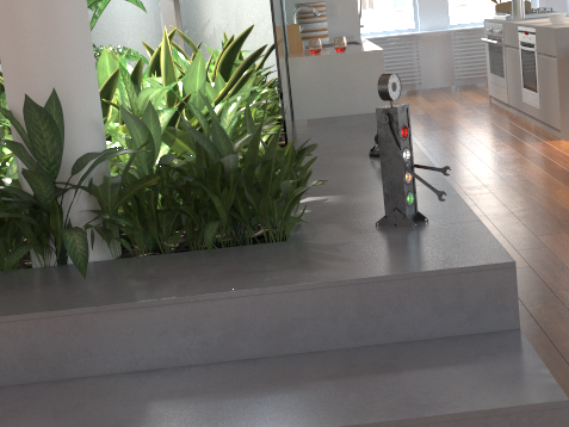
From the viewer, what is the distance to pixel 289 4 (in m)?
9.79

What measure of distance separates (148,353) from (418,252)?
0.92m

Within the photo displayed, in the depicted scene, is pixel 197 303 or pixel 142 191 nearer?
pixel 197 303

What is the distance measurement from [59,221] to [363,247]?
1059 millimetres

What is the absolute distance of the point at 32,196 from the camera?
12.5 feet

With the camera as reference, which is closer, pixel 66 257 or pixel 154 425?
pixel 154 425

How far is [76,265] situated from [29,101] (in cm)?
56

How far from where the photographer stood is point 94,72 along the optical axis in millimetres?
3903

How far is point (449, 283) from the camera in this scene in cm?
325

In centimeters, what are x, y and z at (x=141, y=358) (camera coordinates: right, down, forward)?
(-44, 44, 330)

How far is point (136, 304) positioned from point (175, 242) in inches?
25.5

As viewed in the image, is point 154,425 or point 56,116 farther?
point 56,116

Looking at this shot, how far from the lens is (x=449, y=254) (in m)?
3.40

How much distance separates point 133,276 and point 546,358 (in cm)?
140

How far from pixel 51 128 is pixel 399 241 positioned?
1245 millimetres

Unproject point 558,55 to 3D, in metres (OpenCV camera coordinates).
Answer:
(2.01, -1.16, 7.61)

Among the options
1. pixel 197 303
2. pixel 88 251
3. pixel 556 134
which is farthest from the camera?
pixel 556 134

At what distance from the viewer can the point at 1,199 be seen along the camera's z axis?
153 inches

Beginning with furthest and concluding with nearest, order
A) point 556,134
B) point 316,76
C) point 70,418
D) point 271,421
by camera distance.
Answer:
1. point 556,134
2. point 316,76
3. point 70,418
4. point 271,421

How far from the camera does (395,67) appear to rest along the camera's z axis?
1236 centimetres

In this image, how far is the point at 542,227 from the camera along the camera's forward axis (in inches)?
204

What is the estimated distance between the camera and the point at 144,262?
376cm

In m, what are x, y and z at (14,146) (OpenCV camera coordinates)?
(-0.95, -0.24, 3.84)
